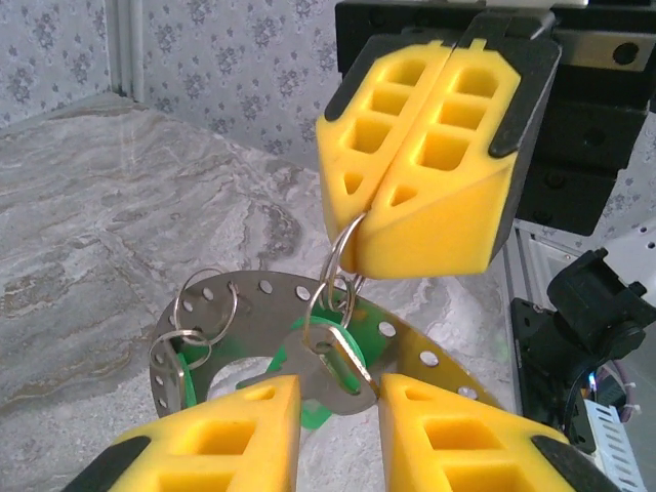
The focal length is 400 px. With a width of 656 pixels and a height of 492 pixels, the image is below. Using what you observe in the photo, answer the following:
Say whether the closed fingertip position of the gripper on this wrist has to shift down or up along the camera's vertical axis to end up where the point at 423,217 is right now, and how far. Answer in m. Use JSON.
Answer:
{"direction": "up", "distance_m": 0.041}

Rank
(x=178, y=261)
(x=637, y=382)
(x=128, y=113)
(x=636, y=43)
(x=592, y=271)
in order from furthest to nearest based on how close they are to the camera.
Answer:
(x=128, y=113) → (x=637, y=382) → (x=178, y=261) → (x=592, y=271) → (x=636, y=43)

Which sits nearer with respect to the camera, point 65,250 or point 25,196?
point 65,250

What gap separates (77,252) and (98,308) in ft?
0.264

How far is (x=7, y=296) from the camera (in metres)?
0.355

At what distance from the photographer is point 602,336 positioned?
38.0 cm

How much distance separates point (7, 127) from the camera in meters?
0.542

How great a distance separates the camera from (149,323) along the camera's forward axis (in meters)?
0.374

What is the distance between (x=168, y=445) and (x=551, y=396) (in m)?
0.471

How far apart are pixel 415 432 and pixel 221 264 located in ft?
1.363

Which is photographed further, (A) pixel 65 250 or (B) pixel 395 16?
(A) pixel 65 250

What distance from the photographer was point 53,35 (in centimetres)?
59.3

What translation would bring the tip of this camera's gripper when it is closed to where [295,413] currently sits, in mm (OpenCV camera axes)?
(-9, -1, -11)

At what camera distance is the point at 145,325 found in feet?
1.221

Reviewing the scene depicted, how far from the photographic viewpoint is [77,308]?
366mm

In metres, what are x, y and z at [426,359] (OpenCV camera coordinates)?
(0.025, 0.030, 0.107)

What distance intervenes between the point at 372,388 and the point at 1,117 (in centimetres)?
69.6

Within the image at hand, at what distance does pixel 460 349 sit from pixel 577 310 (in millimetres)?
128

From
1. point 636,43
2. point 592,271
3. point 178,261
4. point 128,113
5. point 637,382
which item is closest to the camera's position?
point 636,43

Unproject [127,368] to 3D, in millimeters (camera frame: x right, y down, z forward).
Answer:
(-173, 103, 336)

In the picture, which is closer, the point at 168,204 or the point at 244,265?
the point at 244,265

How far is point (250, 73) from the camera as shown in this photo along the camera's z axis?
0.699 metres

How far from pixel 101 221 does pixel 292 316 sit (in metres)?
0.416

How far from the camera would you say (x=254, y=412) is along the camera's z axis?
0.236ft

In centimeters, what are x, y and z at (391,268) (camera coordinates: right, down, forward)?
(1.3, 0.5, 9.4)

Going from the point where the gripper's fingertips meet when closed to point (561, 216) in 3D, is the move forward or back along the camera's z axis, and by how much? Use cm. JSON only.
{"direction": "forward", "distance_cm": 4.7}

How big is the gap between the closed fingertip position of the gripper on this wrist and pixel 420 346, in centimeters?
2.7
